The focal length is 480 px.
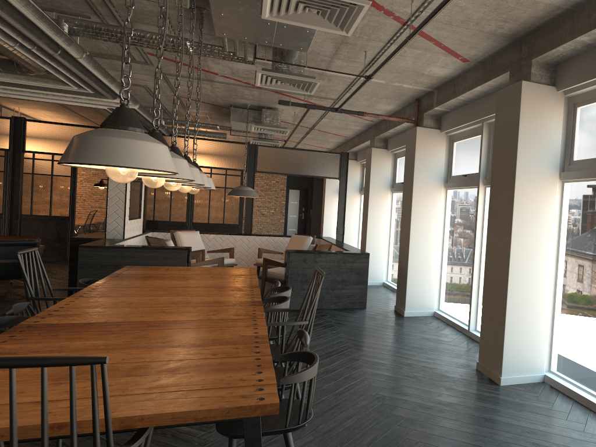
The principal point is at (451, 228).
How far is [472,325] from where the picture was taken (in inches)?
233

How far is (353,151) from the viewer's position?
39.0 feet

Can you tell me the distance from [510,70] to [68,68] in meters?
4.68

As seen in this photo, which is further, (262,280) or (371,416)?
(262,280)

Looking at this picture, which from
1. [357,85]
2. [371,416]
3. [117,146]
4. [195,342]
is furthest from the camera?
[357,85]

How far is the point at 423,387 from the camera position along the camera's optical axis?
13.4 ft

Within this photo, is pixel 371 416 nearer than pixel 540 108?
Yes

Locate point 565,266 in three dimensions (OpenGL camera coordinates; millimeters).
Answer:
(1033, -343, -4387)

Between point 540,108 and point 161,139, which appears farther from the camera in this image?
point 540,108

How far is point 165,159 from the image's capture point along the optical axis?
1.75m

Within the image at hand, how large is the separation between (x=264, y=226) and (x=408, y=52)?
11.5 metres

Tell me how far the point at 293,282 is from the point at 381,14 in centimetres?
408

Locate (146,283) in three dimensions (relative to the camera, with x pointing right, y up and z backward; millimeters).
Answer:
(-2358, -428, -3743)

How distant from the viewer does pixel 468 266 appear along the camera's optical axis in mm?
6249

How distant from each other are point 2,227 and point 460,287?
9588mm

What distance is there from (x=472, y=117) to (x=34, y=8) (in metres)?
4.10

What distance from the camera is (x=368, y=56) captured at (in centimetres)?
516

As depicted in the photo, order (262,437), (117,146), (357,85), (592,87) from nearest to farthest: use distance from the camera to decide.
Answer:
(117,146) < (262,437) < (592,87) < (357,85)

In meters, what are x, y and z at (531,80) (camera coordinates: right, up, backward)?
(0.70, 1.31, -4.27)

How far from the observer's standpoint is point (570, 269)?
14.2ft

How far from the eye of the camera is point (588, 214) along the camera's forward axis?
4129 mm

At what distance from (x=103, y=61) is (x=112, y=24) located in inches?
67.0

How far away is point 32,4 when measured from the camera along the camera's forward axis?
11.1 feet
